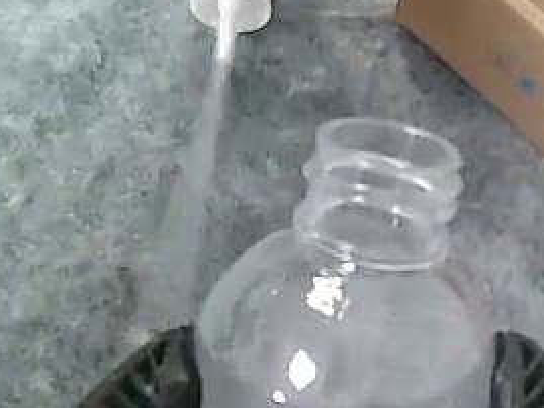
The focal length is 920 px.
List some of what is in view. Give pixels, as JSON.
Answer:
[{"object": "uncapped bottle", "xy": [369, 237]}]

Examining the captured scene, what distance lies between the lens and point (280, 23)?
0.933 feet

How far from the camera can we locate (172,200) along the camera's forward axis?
0.270m

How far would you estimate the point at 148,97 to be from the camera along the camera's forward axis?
0.278m

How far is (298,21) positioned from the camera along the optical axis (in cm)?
28.5

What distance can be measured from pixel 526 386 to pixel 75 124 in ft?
0.611

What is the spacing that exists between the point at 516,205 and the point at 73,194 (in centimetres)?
12.9

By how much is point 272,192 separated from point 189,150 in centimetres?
2.8

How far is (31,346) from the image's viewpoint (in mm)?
260

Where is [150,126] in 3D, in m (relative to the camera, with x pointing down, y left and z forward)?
(-0.023, 0.036, 0.276)

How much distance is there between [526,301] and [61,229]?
135mm

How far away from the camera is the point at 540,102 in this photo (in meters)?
0.249

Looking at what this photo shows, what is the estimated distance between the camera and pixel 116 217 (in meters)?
0.269

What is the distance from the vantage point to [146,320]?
0.260m

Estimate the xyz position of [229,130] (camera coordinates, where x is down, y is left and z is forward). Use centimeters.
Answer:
(-2.2, 1.3, 27.5)
